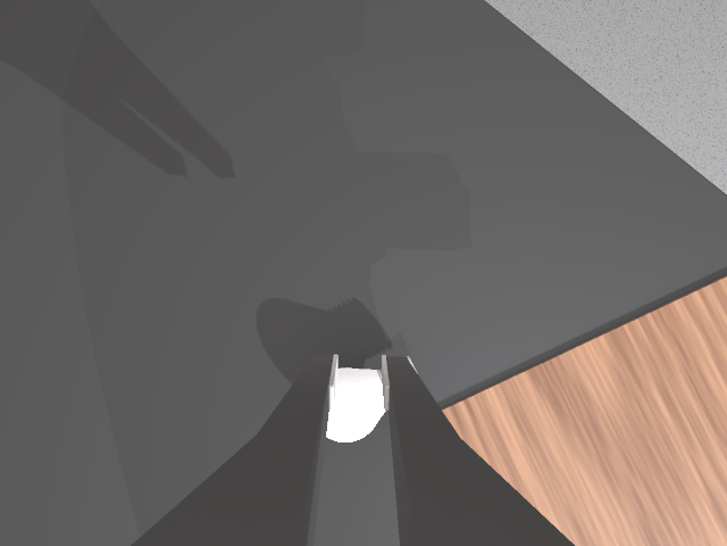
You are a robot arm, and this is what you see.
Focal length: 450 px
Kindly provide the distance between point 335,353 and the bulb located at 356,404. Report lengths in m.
Straight-line distance, point 335,353 to the bulb located at 356,404: 0.033 m.
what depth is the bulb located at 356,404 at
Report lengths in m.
The bulb located at 356,404 is at a depth of 0.165 m.
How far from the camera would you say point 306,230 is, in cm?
The distance from the camera to point 306,230 is 19.7 cm.
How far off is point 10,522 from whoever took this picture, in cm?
From where the picture was taken, point 10,522 is about 19.3 cm away.
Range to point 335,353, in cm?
Looking through the camera, point 335,353 is about 19.3 cm away.
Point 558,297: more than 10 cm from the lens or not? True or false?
true
